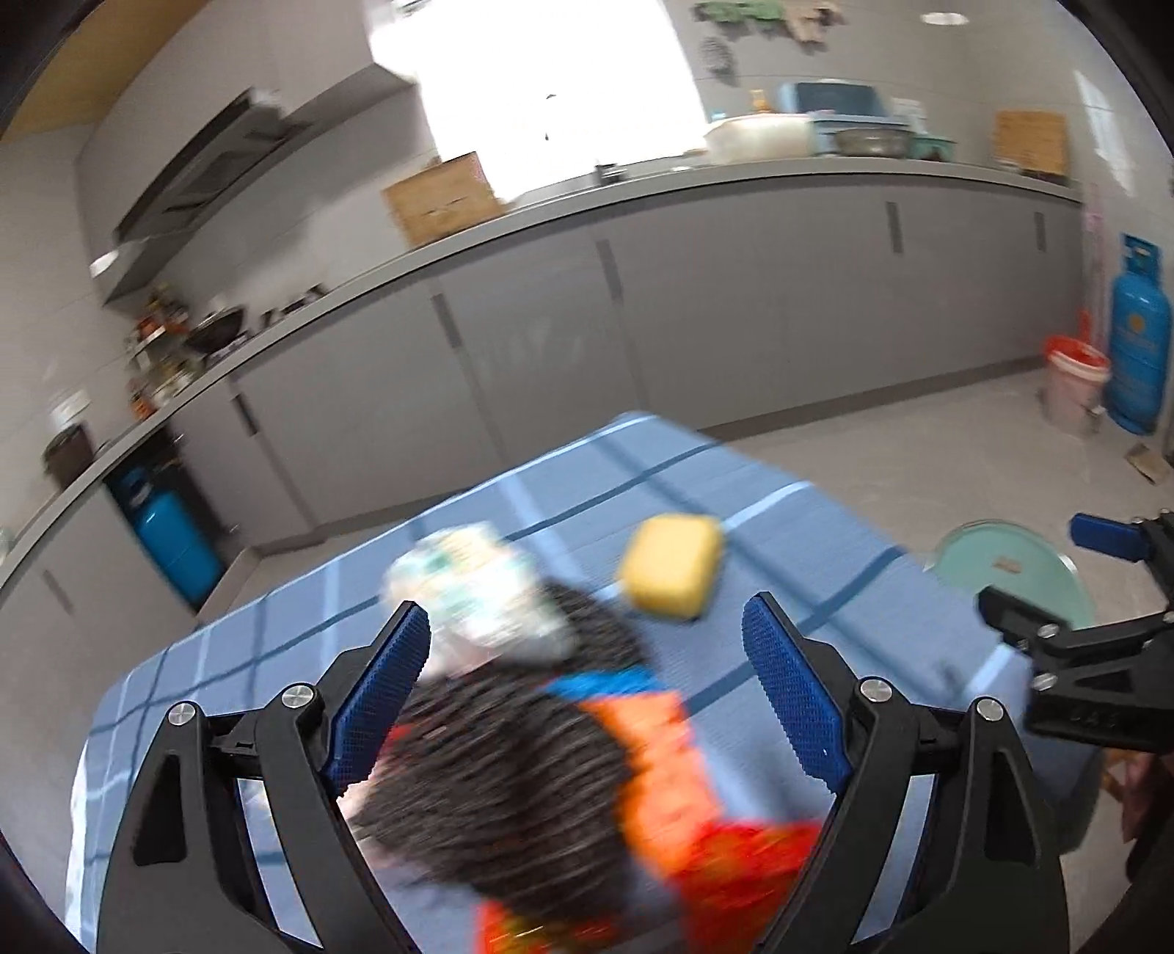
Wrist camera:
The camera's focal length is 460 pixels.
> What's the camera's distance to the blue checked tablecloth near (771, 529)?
11.9in.
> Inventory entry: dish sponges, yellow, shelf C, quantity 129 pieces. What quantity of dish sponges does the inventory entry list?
129 pieces
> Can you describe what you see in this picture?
A tilted view of a kitchen with grey cabinets, where a table with a blue checked cloth holds a yellow block, a crumpled whitish item, a dark ribbed fabric and some bright orange and red pieces, with black gripper fingers in front.
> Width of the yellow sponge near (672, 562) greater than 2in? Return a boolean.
True
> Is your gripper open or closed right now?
It's open.
